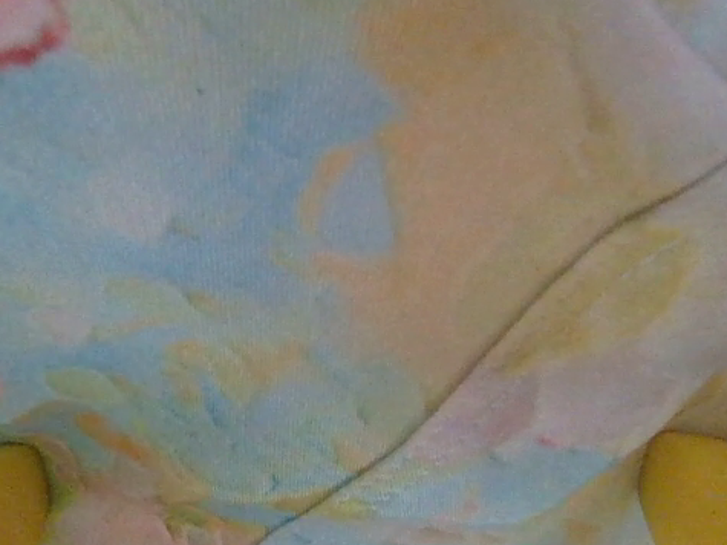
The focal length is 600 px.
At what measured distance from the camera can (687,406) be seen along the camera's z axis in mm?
93

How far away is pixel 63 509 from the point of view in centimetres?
9.4

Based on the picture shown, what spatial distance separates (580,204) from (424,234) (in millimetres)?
20

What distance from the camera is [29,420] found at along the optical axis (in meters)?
0.084

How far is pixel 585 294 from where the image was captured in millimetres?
83

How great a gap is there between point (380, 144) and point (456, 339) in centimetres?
3.0

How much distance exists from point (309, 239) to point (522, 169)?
28 millimetres

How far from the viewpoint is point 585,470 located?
9.1 centimetres

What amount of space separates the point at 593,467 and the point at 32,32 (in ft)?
0.305

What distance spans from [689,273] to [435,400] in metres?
0.038

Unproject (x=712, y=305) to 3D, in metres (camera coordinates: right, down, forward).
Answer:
(0.047, 0.004, 0.084)

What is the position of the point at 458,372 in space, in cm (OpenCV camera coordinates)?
(1.3, 1.4, 8.8)

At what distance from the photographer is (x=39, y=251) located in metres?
0.072

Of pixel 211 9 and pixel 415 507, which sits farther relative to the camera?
pixel 415 507

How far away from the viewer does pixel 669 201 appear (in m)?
0.081

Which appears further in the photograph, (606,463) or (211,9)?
(606,463)

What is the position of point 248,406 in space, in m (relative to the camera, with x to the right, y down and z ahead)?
(-0.016, 0.019, 0.084)

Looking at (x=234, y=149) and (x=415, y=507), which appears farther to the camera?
(x=415, y=507)

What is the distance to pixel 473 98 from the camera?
0.072 m

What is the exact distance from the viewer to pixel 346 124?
0.071 m
